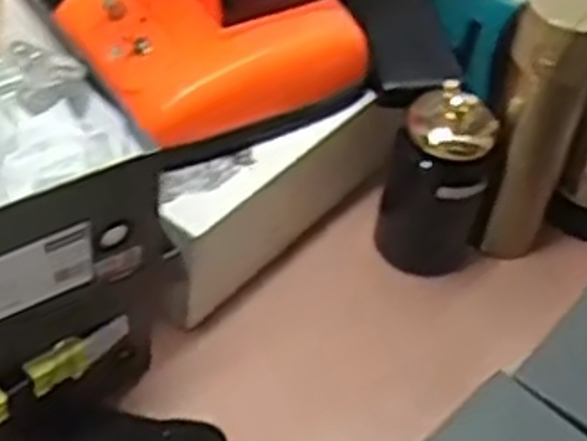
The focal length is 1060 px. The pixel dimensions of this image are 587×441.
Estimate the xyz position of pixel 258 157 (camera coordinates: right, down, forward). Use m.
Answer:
(-0.026, -0.047, 0.786)

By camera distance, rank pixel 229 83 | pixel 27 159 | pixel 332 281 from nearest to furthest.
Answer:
pixel 27 159, pixel 229 83, pixel 332 281

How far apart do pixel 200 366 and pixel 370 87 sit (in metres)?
0.254

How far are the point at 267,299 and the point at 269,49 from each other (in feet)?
0.662

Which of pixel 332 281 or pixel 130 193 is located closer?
pixel 130 193

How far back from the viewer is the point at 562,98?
791 mm

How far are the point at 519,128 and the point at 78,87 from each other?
34.1cm

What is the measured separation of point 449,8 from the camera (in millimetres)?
933

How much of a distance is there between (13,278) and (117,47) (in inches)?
9.57

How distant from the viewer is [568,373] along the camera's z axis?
2.345ft

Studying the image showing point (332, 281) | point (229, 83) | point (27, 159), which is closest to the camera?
point (27, 159)

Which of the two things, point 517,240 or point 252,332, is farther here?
point 517,240

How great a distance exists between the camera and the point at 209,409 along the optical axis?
2.560 ft

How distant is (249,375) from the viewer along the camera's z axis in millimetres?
798

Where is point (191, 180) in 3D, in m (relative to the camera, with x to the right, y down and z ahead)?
(-0.075, -0.029, 0.770)

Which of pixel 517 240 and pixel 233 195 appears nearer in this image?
pixel 233 195

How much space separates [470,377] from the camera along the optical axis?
0.841 m

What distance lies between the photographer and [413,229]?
2.821 ft

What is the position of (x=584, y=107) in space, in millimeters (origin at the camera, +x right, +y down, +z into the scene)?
(225, -88, 828)

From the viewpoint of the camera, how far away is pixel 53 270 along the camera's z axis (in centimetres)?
60.6

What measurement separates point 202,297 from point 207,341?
0.137 feet

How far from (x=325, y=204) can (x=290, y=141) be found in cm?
8.6

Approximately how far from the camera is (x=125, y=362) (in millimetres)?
739
